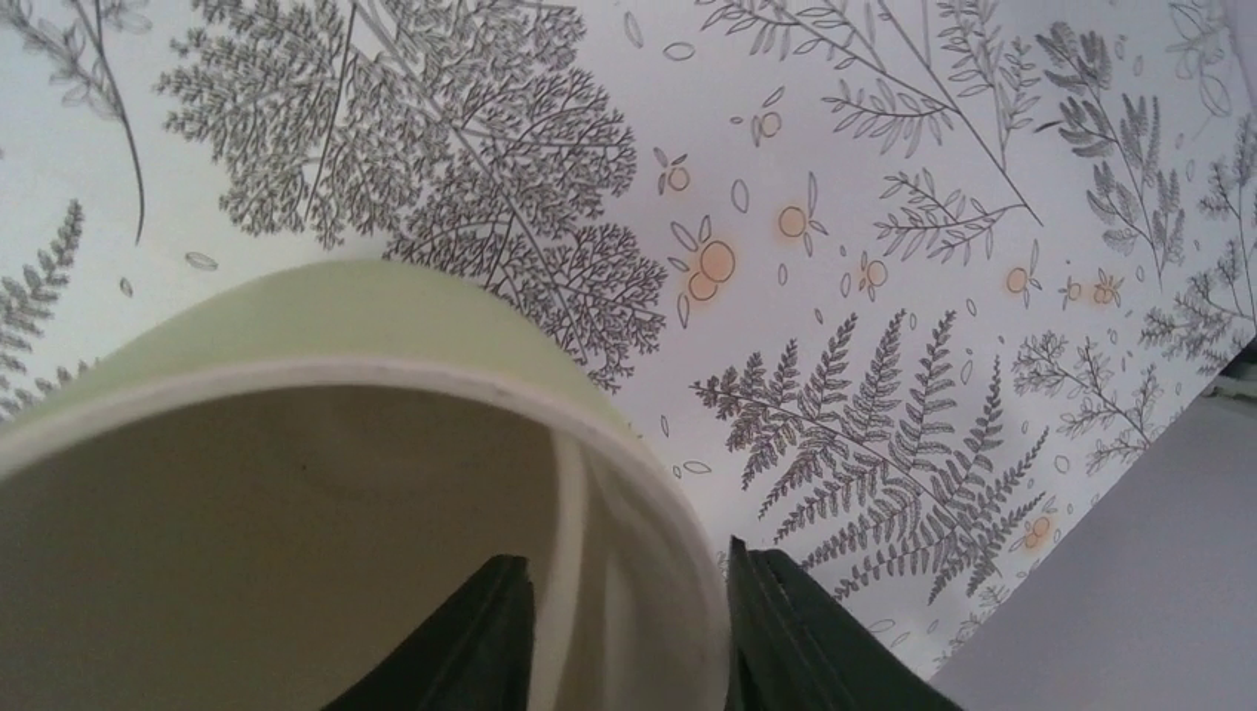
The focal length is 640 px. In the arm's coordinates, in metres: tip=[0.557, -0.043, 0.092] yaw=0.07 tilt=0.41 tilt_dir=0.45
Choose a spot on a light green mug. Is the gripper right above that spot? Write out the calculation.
Light green mug: pixel (343, 436)
Spot straight below the gripper: (644, 587)
Offset right in the picture ≈ -0.045 m
Offset up in the picture ≈ 0.006 m
Picture right, in the arm's axes = (cos(yaw), sin(yaw)) = (cos(0.07), sin(0.07)) = (0.998, 0.070)
Picture up, in the arm's axes = (-sin(yaw), cos(yaw)) = (-0.070, 0.998)
Move = offset right · picture right + offset up · picture up = -0.045 · (0.998, 0.070) + 0.006 · (-0.070, 0.998) = (-0.045, 0.003) m
Goal = tip + move = (0.557, -0.043) + (-0.045, 0.003) = (0.512, -0.040) m
Length of the move = √((-0.045)² + 0.003²) = 0.045 m
Lined up (within 0.02 m)? 0.045 ≥ 0.02, so no
